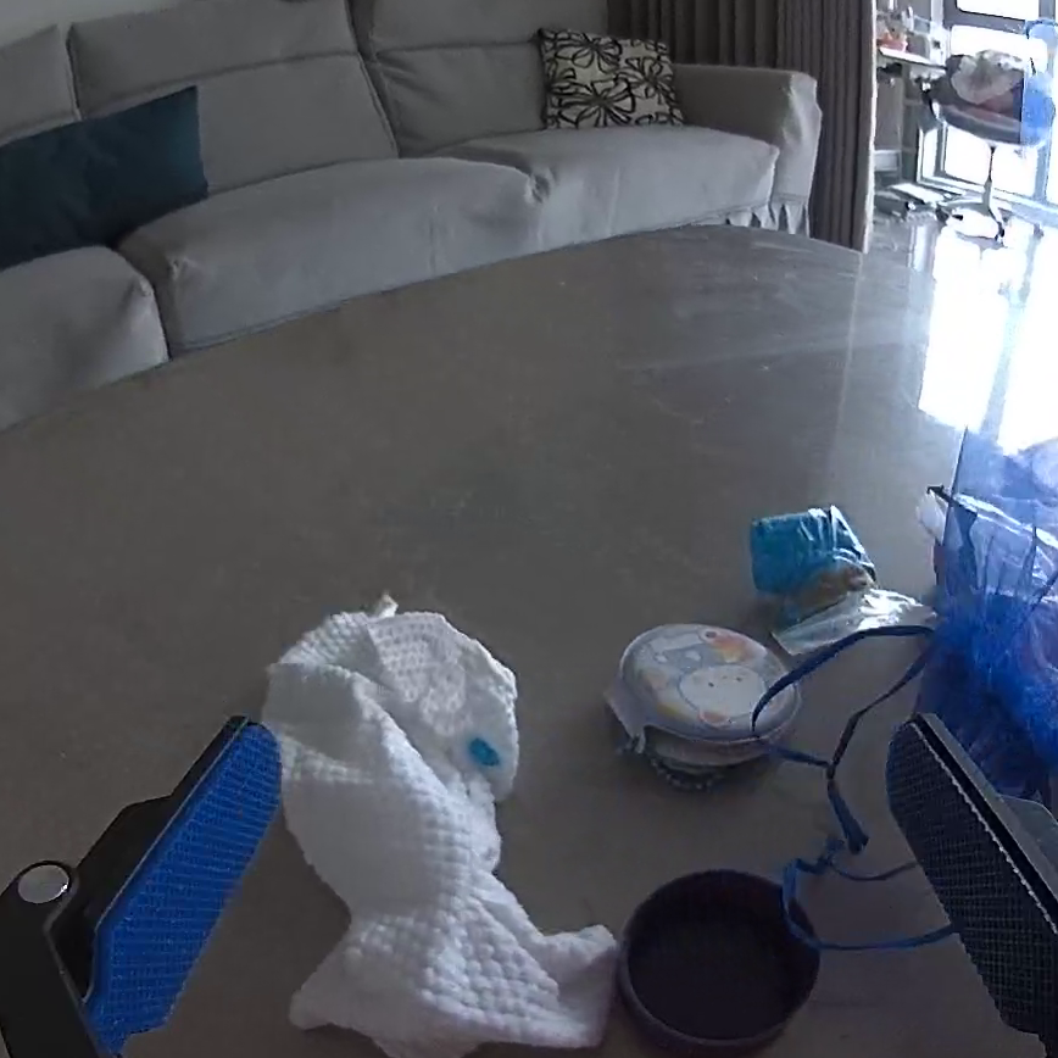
Which side of the round cartoon lid do I nudge, left or right, so it ends up closer to the middle of the image? right
A hand reaching in from which edge of the photo is less likely to knock the round cartoon lid, left or right? left
